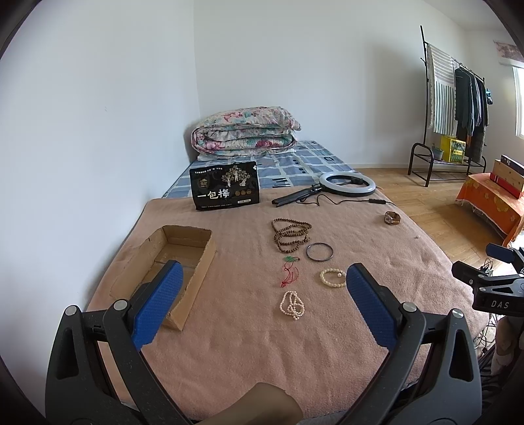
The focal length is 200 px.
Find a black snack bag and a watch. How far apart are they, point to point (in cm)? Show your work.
Black snack bag: at (225, 190), depth ≈ 69.4 cm
Watch: at (392, 217), depth ≈ 57.8 cm
Offset in the image plane ≈ 57.2 cm
Depth offset = 69.4 - 57.8 = 11.6 cm
Distance = √(offset in the image plane² + depth offset²) = √(57.2² + 11.6²) = 58.4 cm
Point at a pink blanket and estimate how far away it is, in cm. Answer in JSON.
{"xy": [262, 343], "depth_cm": 29.1}
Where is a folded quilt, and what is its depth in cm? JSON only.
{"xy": [244, 132], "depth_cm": 128.8}
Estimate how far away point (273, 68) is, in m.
1.471
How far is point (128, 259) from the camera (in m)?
0.476
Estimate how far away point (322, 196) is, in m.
0.743
